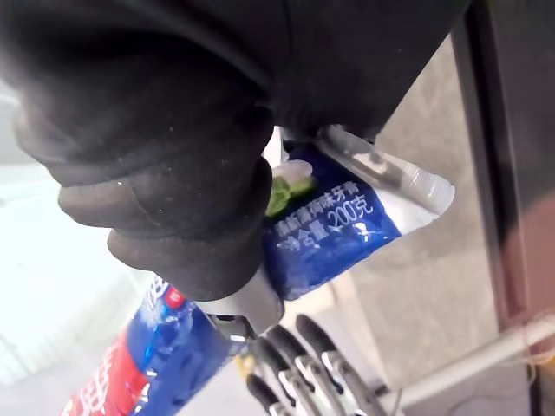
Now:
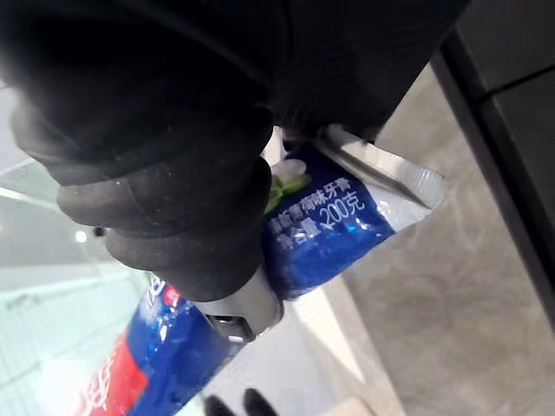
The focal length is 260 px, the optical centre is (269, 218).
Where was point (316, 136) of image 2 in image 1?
on the gripper
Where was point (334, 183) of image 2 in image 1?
moved
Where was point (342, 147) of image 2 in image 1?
moved
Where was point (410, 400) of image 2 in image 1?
hidden
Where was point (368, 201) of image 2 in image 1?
moved
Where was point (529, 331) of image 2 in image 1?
[472, 200]
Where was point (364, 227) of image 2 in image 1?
moved
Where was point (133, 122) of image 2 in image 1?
on the gripper
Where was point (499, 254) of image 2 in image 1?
[463, 128]
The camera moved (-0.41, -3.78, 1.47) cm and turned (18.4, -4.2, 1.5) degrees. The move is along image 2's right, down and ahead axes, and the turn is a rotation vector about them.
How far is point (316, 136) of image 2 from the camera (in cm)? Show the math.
Match in image 1: it moves with the camera, so can't triangulate
Estimated depth ≈ 9.5 cm
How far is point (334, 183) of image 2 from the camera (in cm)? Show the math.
Match in image 1: it moved, so can't triangulate
Estimated depth ≈ 8.6 cm
